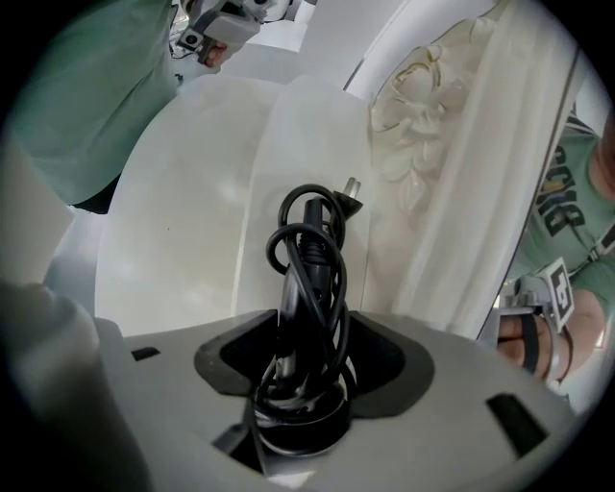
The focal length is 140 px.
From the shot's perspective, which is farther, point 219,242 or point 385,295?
point 219,242

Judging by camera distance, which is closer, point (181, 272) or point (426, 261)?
point (426, 261)

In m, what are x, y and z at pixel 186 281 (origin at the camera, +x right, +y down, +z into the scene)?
(-0.146, 0.047, 0.138)

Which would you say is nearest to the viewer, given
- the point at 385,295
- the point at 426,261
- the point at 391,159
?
the point at 426,261

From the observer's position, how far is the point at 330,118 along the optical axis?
16.4cm

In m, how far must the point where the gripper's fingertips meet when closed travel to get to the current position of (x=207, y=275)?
0.11

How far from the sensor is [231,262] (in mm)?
142

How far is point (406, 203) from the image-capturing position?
0.10m

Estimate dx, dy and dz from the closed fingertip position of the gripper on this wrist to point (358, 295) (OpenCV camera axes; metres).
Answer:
(0.051, -0.004, 0.017)

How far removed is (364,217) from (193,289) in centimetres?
20.5

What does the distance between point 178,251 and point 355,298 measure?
0.21 metres

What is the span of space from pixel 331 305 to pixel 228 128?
275 mm

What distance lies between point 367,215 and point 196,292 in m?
0.21

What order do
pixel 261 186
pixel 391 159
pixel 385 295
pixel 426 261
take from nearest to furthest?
pixel 426 261 < pixel 385 295 < pixel 391 159 < pixel 261 186

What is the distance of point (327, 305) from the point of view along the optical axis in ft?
0.29

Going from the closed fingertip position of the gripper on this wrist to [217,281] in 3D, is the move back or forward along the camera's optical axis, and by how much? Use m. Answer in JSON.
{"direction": "forward", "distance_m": 0.033}

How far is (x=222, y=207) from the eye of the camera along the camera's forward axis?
15.1 centimetres

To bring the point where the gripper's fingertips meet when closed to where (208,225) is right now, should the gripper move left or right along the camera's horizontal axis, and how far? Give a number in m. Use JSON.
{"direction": "left", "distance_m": 0.111}

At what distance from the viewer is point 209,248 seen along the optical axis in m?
0.14

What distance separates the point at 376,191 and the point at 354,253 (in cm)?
6.7

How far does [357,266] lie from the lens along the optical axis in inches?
5.04

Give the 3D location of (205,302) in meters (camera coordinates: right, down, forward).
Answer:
(-0.119, 0.069, 0.137)

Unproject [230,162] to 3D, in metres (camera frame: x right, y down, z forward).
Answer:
(-0.104, -0.103, 0.161)

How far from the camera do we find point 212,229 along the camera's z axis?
0.481 feet

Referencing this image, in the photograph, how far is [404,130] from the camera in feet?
0.35

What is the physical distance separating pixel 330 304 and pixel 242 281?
0.308 feet

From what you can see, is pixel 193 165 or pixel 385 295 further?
pixel 193 165
